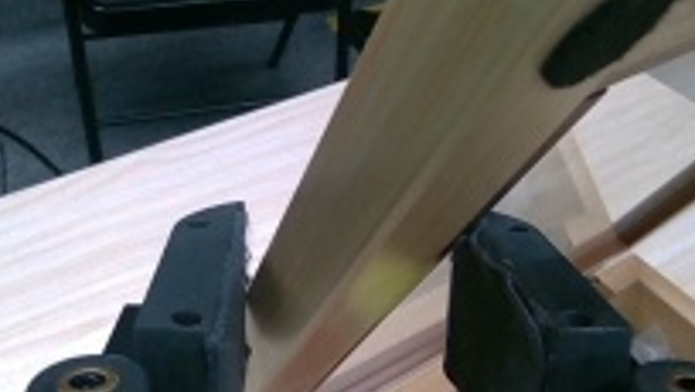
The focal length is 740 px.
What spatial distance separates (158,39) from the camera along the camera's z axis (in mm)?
1760

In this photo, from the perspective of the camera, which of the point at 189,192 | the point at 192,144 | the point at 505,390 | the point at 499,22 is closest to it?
the point at 499,22

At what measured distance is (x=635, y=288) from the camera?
329mm

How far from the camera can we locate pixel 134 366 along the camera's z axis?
7.0 centimetres

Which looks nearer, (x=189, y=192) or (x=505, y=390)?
(x=505, y=390)

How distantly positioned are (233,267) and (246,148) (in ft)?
1.299

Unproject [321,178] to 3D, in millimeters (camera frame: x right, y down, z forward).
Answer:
(-3, -2, 84)

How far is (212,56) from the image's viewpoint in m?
1.732

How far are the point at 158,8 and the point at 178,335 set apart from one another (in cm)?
108.0

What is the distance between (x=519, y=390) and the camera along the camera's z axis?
0.265 ft

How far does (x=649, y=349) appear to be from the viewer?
1.013ft

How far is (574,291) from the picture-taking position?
82 mm

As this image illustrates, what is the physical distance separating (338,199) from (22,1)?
1.976m

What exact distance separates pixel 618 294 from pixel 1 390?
281mm

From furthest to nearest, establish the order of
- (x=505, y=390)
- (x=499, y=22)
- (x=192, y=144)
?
(x=192, y=144) > (x=505, y=390) > (x=499, y=22)

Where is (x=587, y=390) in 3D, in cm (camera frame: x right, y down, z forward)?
(2.4, 2.0, 7.5)

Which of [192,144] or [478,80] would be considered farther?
[192,144]

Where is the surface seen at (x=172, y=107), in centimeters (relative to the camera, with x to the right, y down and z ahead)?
(-38.0, -19.0, 157.9)

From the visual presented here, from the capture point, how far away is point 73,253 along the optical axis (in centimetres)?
39.7

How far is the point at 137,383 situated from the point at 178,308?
0.039ft

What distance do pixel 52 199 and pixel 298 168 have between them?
0.151 meters

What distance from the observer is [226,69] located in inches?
66.93

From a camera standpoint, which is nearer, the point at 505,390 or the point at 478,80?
the point at 478,80
